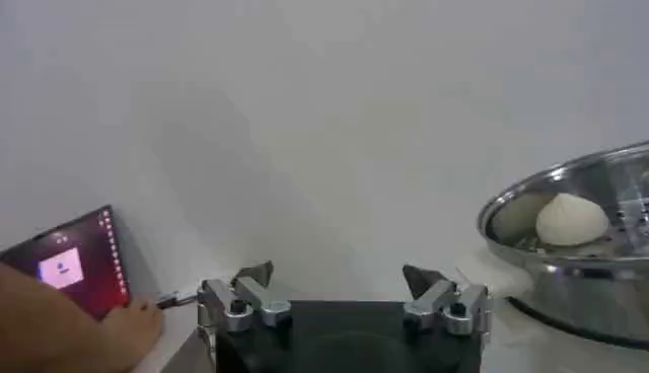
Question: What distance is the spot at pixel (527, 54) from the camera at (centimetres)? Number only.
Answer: 58.6

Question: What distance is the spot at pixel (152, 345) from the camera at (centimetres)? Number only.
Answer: 51.9

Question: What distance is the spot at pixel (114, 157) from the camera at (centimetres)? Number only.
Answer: 74.6

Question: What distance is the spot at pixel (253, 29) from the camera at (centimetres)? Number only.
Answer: 64.6

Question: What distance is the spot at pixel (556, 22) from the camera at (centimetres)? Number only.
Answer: 56.8

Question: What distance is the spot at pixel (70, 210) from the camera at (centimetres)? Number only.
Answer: 79.0

